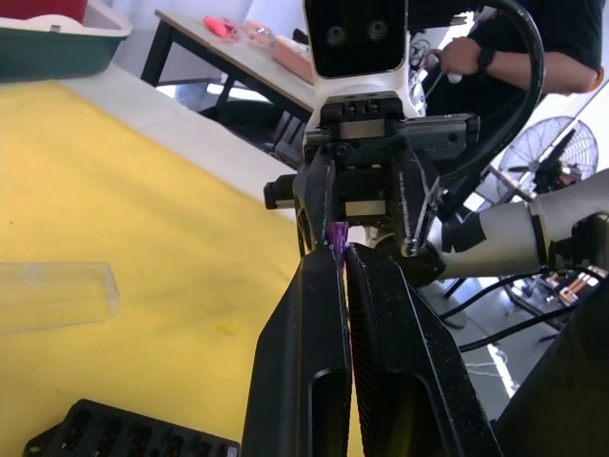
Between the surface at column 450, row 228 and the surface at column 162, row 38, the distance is 979 mm.
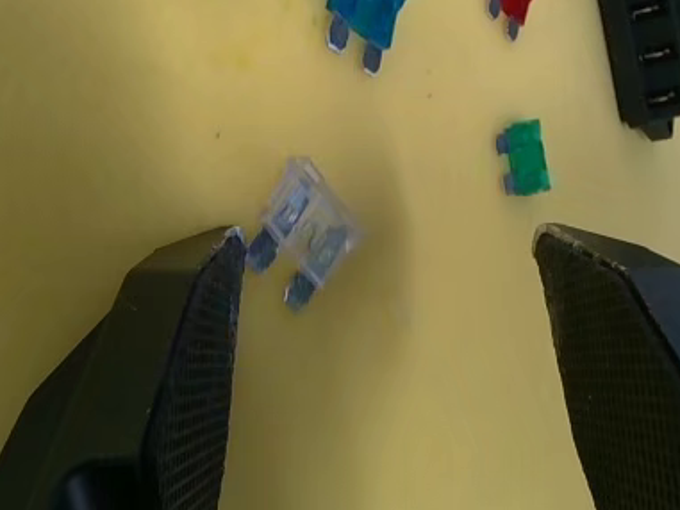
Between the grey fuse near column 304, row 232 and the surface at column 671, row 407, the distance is 62 mm.
